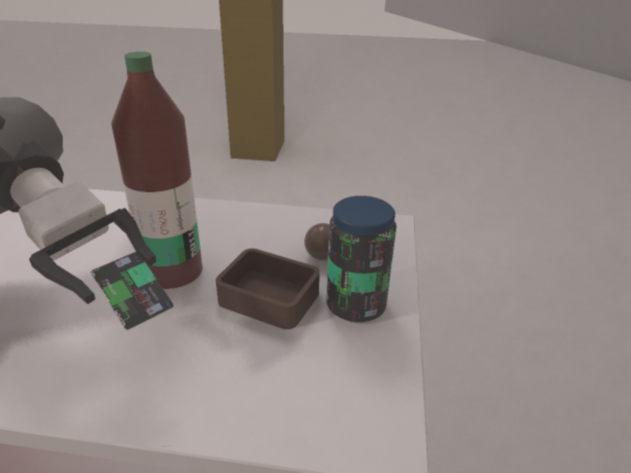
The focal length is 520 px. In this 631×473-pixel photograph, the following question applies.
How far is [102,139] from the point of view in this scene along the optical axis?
2.691 meters

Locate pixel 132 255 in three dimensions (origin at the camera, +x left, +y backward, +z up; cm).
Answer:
(20.3, -57.1, -2.2)

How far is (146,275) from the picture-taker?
558 mm

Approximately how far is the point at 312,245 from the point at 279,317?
144mm

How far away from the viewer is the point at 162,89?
616 millimetres

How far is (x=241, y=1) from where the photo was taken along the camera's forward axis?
2.123 m

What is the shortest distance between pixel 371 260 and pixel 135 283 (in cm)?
26.8

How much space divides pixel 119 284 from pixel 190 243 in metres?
0.175

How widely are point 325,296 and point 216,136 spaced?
7.171ft

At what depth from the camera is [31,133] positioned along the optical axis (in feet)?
2.041

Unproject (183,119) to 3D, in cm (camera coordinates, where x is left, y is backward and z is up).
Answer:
(16.3, -63.8, 14.4)

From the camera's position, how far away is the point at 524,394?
1364 mm

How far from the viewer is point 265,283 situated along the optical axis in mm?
738

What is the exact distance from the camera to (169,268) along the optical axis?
0.710m

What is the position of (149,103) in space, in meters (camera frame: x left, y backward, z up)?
(0.193, -0.600, 0.155)

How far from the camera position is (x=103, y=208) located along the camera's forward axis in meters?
0.586
